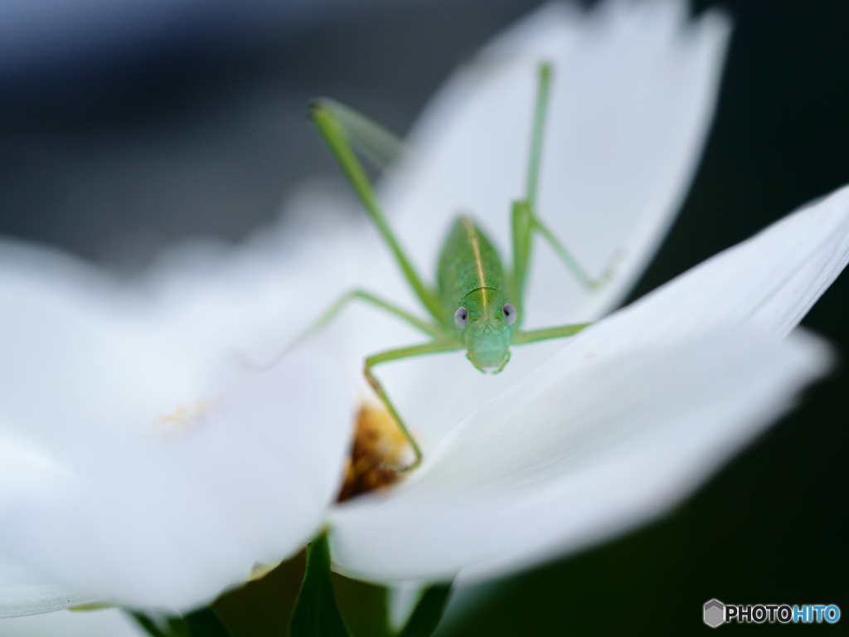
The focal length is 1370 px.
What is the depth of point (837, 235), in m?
0.092
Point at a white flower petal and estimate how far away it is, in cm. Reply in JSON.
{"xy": [576, 453], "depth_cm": 9.1}
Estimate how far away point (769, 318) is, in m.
0.091
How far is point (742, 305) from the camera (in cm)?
9.1
